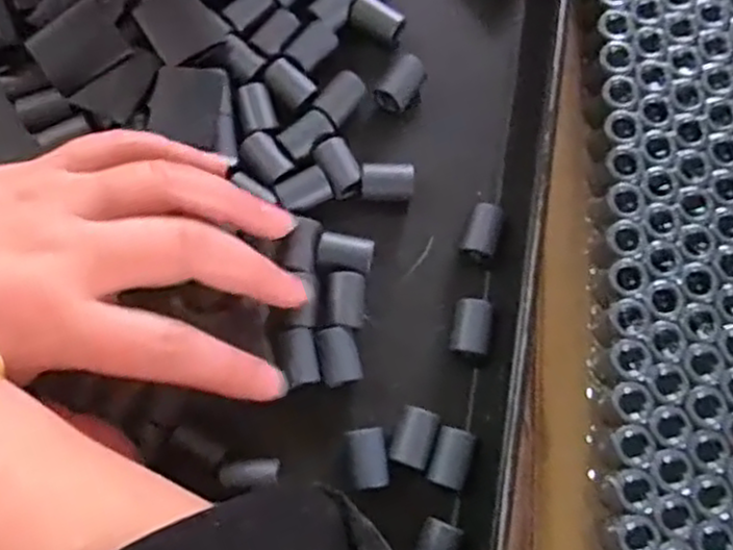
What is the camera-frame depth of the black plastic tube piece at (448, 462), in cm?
26.6
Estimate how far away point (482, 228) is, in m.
0.28
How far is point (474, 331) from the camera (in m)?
0.27
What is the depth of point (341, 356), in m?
0.27
